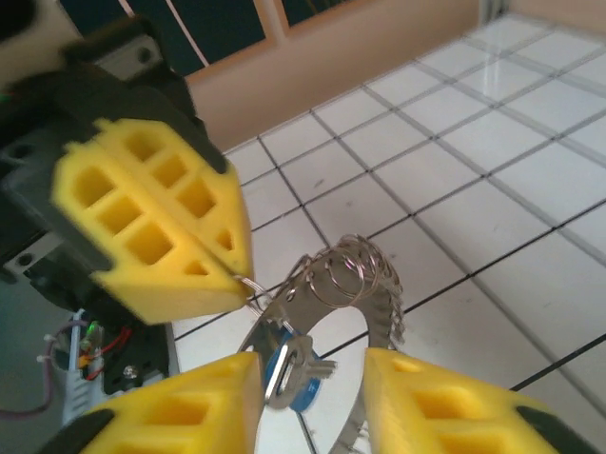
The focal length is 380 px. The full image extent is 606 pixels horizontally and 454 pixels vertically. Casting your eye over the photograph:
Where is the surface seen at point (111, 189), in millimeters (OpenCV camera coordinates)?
(-57, -11, 112)

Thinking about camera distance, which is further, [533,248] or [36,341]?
[36,341]

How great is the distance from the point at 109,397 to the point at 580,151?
1.884 feet

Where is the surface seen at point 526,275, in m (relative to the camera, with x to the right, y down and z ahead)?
(0.206, 0.045, 0.343)

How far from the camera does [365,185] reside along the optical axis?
485 millimetres

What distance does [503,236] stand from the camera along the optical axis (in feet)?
1.237

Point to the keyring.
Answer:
[375,294]

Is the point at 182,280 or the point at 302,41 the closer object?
the point at 182,280

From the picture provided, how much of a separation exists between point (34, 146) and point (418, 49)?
752 mm

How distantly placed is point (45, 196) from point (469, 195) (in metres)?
0.414

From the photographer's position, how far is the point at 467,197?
1.389 feet

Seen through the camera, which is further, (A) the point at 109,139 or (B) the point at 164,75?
(B) the point at 164,75

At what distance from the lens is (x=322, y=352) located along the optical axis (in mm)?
350

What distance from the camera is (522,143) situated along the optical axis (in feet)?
1.488

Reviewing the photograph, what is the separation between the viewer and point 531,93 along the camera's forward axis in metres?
0.510

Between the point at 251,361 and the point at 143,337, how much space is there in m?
0.378

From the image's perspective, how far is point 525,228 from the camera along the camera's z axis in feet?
1.231

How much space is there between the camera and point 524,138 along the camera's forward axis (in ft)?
1.504

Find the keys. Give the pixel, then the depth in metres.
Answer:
[297, 368], 0.118 metres
